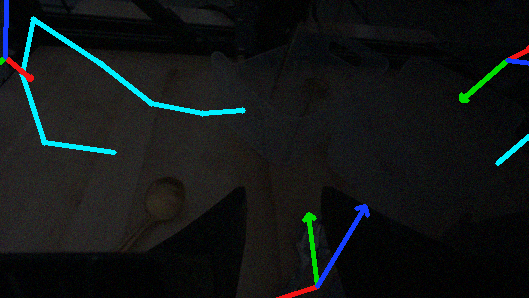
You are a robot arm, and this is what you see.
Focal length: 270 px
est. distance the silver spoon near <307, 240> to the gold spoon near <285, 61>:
25.8 cm
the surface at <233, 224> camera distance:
7.5 cm
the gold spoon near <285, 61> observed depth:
39.1 cm
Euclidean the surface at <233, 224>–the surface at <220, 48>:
41.0 cm
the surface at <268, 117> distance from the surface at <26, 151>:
25.8 cm
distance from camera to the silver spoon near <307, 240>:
24.4 cm
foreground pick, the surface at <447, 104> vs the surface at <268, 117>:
the surface at <268, 117>
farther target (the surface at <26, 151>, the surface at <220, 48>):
the surface at <220, 48>
